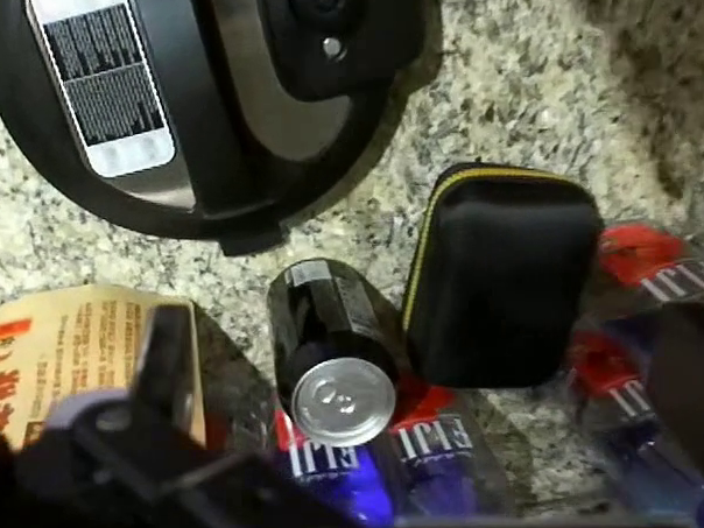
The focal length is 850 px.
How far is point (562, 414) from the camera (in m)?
0.597
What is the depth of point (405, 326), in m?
0.536
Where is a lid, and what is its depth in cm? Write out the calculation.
Position in the image: (343, 398)
Edges: (290, 400), (395, 400)
Size in the image = 395 - 290 = 105 px
True size ≈ 5.5 cm
Distance = focal length × true size / size in the image = 850 × 5.5 / 105 = 44.5 cm
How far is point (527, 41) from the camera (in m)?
0.498
